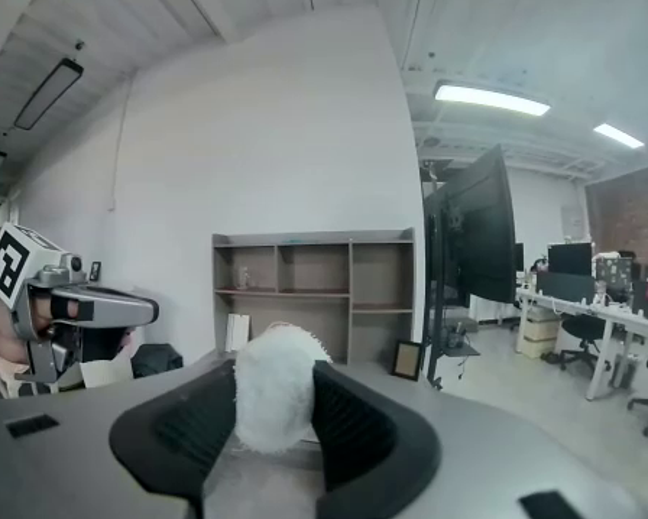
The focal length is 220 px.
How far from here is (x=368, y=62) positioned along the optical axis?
3.247 feet

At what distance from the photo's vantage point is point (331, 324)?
1.037 metres

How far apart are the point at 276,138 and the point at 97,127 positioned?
1850 mm

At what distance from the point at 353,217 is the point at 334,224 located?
0.093 metres

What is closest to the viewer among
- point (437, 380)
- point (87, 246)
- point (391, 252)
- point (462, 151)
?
point (391, 252)

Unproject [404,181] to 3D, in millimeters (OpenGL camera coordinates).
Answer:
(386, 364, -997)

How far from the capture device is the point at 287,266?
3.416ft

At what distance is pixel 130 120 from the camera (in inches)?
43.17

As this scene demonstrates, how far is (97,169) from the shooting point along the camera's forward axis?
3.697ft

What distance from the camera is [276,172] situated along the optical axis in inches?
40.56

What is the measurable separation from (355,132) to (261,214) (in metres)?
0.627

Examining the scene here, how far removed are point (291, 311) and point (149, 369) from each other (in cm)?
90.8

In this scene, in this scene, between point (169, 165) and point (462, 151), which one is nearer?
point (169, 165)

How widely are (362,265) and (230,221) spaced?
69.6cm

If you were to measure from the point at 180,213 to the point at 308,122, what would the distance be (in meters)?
0.882

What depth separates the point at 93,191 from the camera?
1132 mm

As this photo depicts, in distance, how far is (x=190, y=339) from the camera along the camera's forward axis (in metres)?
1.080

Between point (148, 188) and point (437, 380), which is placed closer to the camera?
point (148, 188)

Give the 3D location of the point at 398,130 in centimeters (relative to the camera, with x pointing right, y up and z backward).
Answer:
(38.8, 63.2, -99.3)

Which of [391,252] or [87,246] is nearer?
[391,252]

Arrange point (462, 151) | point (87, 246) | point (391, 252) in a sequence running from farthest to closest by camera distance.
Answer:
1. point (462, 151)
2. point (87, 246)
3. point (391, 252)

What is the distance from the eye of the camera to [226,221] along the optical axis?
1052 millimetres

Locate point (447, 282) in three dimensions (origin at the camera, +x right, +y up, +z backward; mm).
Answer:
(834, -154, -1413)
